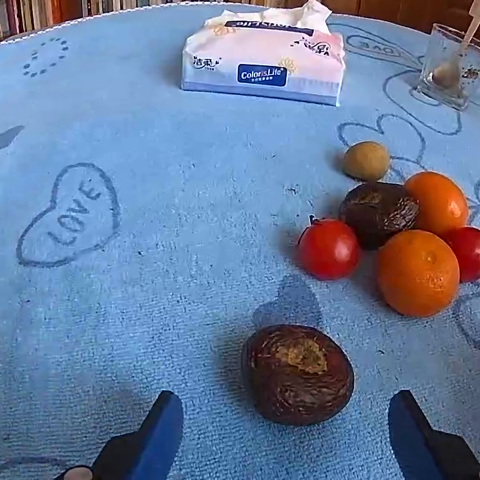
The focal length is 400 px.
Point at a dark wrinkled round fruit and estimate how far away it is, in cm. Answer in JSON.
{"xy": [296, 375], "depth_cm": 13.0}
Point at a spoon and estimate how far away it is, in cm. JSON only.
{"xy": [455, 68], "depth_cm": 31.4}
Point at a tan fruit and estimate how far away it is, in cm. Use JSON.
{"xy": [365, 160], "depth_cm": 22.5}
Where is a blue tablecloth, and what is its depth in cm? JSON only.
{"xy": [157, 275], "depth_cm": 17.5}
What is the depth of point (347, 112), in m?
0.28
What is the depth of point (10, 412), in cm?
12.4
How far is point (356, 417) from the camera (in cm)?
14.6
